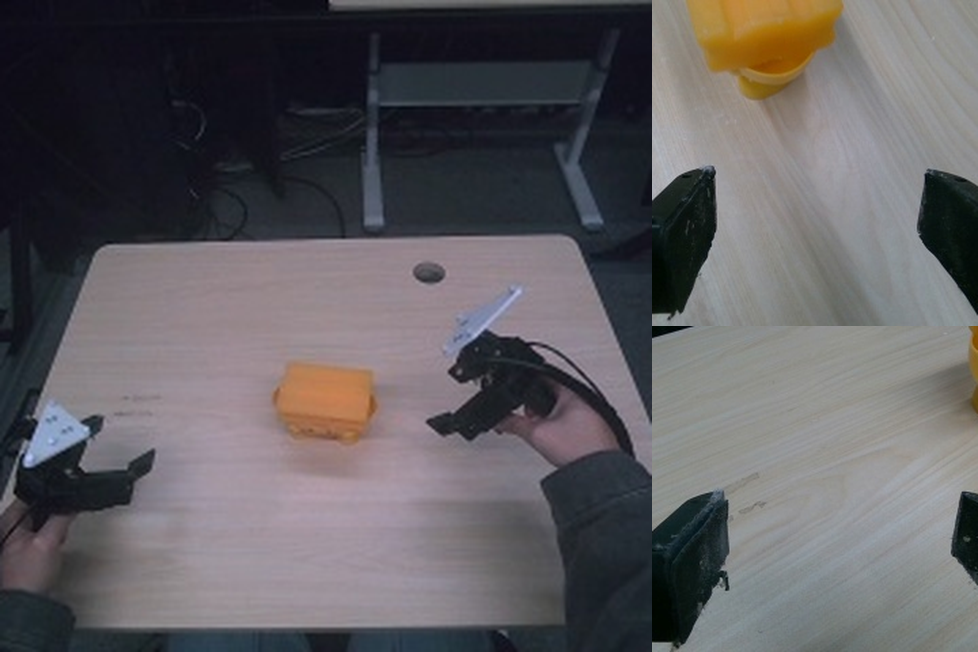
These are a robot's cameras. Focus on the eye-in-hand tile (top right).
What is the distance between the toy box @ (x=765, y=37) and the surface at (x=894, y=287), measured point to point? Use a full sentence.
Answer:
A straight line from the toy box @ (x=765, y=37) to the surface at (x=894, y=287) would be 6.5 inches long.
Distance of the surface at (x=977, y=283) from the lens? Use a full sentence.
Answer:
The surface at (x=977, y=283) appears at a camera distance of 3.0 inches.
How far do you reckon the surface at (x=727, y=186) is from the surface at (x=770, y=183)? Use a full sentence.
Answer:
In the real scene, the surface at (x=727, y=186) and the surface at (x=770, y=183) are separated by 1.2 inches, point to point.
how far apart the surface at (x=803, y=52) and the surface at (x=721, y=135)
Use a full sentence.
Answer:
The vector from the surface at (x=803, y=52) to the surface at (x=721, y=135) has a length of 3.3 inches.
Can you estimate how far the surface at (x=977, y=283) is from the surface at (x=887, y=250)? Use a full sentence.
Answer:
The Euclidean distance from the surface at (x=887, y=250) to the surface at (x=977, y=283) measures 4.8 inches.
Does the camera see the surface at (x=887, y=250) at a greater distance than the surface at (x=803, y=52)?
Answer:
Yes.
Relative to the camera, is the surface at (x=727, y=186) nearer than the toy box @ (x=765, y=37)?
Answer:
No.
